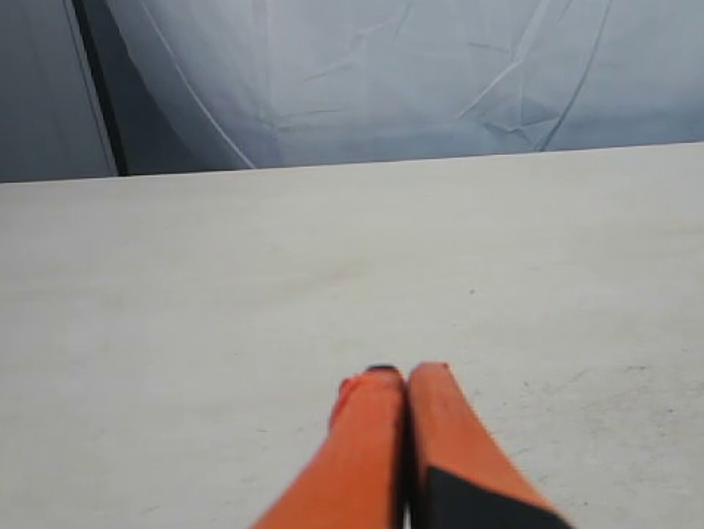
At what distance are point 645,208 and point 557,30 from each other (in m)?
0.22

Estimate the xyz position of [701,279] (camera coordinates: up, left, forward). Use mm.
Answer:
(-10, -240, 489)

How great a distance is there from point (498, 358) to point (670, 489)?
0.12 meters

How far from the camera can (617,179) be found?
631 millimetres

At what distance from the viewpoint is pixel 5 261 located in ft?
1.93

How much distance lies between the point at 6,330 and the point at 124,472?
0.18m

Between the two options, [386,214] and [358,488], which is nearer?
[358,488]

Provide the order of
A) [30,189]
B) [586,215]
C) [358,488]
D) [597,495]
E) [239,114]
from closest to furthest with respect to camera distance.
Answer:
1. [358,488]
2. [597,495]
3. [586,215]
4. [30,189]
5. [239,114]

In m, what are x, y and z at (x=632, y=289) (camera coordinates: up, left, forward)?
(-0.017, -0.191, 0.485)

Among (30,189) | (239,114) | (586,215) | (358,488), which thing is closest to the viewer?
(358,488)

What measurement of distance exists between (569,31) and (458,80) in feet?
0.38

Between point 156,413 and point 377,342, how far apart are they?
135mm

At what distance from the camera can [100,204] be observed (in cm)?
66.6

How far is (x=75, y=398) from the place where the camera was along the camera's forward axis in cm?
44.0

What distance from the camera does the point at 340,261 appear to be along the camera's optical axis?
545 millimetres

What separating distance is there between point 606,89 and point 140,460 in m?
0.57

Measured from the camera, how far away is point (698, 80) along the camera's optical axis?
715mm

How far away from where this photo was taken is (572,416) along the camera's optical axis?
390mm

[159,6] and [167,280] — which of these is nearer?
[167,280]

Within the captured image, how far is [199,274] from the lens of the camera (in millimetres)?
547

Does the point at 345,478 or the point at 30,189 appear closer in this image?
the point at 345,478

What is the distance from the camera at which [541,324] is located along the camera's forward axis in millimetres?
461

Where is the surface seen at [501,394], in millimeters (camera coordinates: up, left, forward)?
(-73, -85, 410)
